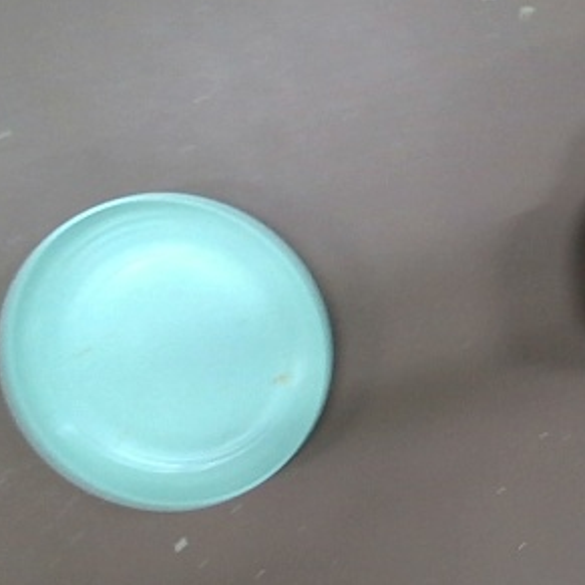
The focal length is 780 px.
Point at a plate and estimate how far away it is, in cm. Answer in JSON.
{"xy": [163, 344], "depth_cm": 49.3}
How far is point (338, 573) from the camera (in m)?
0.541
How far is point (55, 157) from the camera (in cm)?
46.8
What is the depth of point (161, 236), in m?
0.473
